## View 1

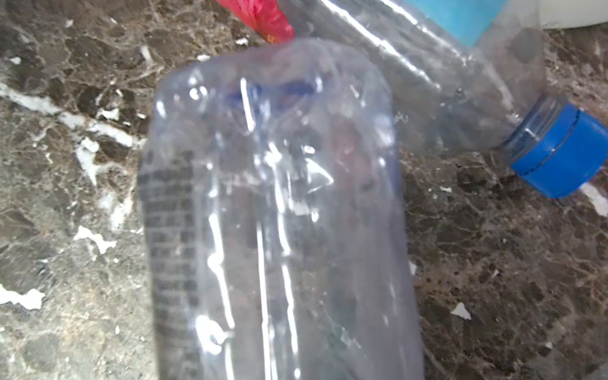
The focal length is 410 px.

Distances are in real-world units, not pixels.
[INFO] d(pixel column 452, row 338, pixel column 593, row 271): 6.8 cm
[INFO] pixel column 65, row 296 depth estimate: 18.9 cm
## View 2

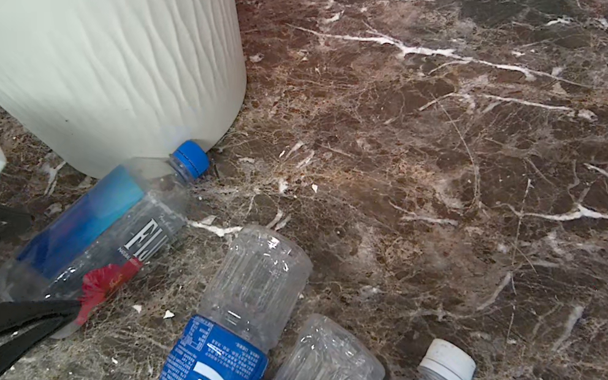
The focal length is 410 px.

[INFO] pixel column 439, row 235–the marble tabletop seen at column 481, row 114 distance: 13.5 cm
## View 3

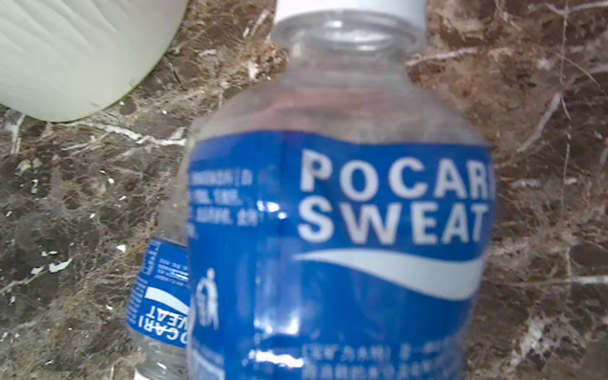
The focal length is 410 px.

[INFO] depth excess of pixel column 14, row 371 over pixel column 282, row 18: 22.6 cm
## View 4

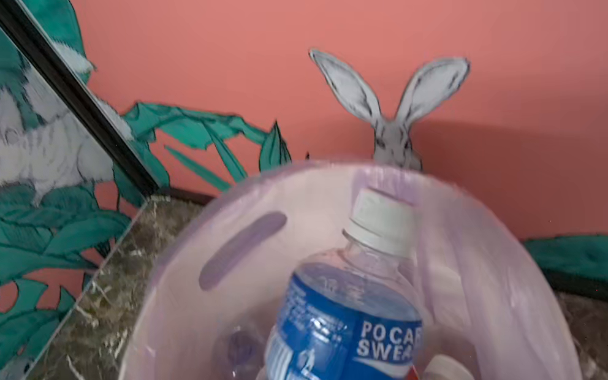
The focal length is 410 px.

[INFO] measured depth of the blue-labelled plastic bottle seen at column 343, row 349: 20.3 cm
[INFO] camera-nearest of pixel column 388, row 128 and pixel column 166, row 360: pixel column 166, row 360
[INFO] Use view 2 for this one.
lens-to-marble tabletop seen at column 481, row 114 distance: 41.4 cm
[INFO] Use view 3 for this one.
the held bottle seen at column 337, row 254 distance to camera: 5.9 cm
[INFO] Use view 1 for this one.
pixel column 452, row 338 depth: 18.2 cm
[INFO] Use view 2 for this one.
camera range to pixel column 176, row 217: 37.0 cm
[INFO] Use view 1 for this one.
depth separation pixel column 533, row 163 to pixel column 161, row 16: 5.3 cm
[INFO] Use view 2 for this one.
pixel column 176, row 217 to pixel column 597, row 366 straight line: 34.8 cm
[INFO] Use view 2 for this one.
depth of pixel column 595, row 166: 37.9 cm
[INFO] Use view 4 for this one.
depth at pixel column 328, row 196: 33.5 cm
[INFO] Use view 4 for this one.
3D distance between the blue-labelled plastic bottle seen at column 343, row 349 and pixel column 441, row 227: 13.4 cm
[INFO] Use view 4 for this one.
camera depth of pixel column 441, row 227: 29.9 cm
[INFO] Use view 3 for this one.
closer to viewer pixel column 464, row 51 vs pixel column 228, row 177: pixel column 228, row 177
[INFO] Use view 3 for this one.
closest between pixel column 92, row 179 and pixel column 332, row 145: pixel column 332, row 145
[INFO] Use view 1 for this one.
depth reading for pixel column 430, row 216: 18.8 cm
